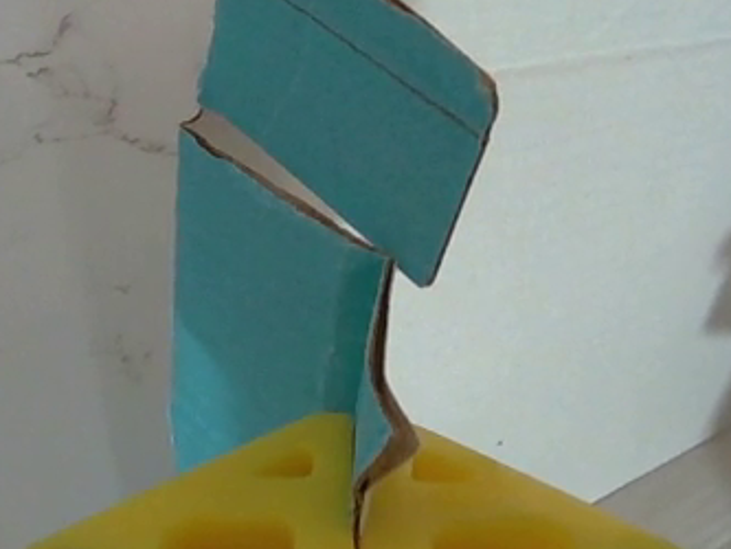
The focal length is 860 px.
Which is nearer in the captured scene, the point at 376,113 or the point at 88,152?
the point at 376,113

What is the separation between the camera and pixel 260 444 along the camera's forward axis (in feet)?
0.283

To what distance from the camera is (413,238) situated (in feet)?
0.292

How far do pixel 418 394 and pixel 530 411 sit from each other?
3.9 cm

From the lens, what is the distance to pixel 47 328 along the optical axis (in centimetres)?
20.4

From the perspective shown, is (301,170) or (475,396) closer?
(301,170)

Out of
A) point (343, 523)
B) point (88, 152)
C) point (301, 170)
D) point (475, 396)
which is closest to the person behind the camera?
point (343, 523)

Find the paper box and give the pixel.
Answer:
(664, 99)

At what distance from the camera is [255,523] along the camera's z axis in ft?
0.238

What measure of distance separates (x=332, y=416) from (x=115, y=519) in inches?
1.10

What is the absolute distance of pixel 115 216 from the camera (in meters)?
0.226

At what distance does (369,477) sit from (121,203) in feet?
0.554

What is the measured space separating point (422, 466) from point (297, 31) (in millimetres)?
49

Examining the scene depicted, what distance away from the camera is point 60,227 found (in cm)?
21.9

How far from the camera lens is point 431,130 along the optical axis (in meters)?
0.084

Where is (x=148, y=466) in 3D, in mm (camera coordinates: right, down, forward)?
(-49, 43, 196)

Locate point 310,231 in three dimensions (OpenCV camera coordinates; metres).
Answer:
(-0.006, -0.005, 0.098)

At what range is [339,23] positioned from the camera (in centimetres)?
9.0
